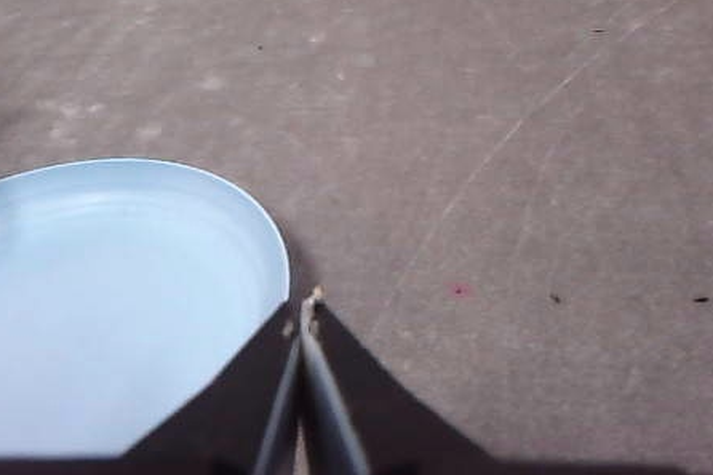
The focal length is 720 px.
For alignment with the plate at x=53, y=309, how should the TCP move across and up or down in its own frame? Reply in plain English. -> The in-plane displacement from the gripper axis to the plate at x=53, y=309 amounts to 10.6 cm left and 9.1 cm down.
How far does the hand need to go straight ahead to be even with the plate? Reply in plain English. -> The axial distance from the jaws to the plate is 15.4 cm.
